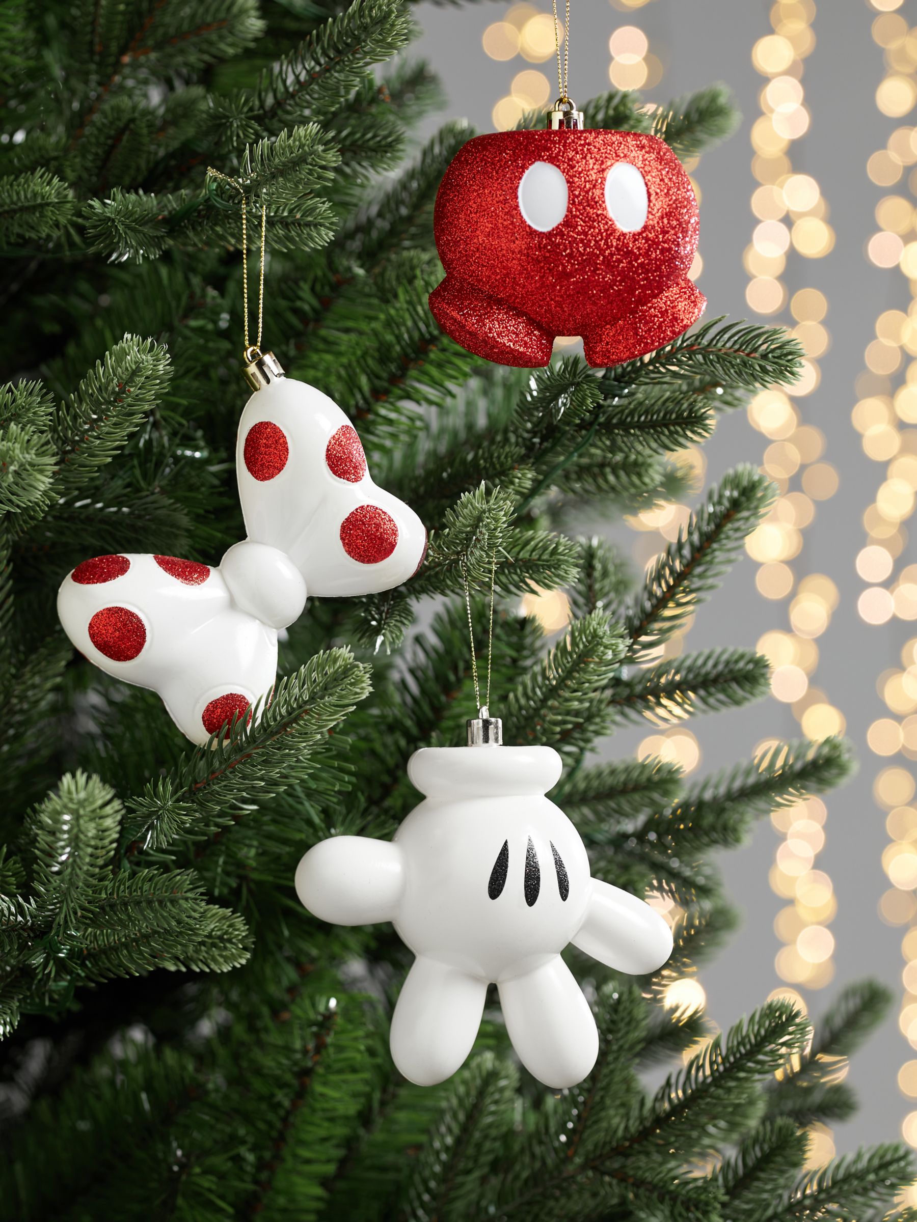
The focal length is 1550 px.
Operator: the red bauble at 565,246 broader than 5.5cm
Options: No | Yes
Robot: Yes
